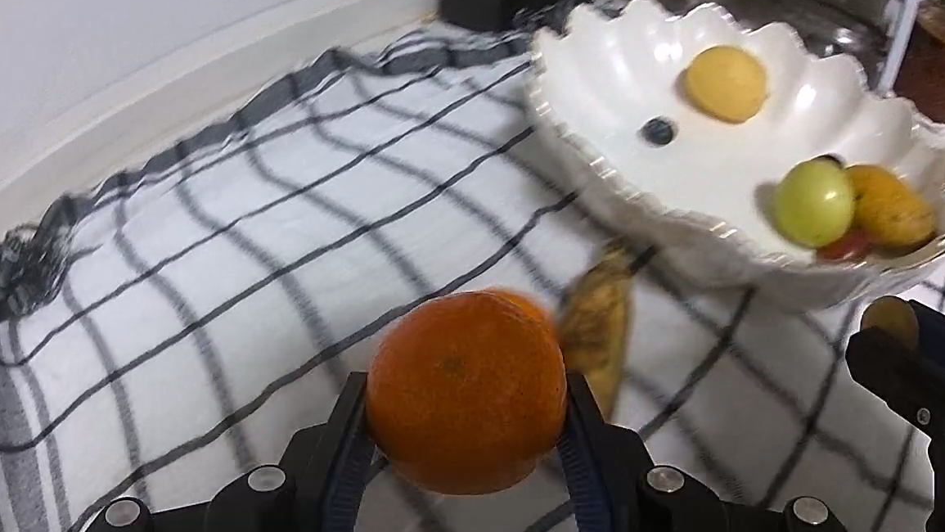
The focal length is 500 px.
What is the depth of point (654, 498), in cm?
7.2
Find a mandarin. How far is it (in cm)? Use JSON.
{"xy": [467, 391], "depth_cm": 9.4}
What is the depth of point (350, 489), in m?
0.086
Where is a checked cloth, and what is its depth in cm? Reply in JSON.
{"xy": [209, 241], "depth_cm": 27.3}
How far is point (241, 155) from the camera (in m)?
0.323
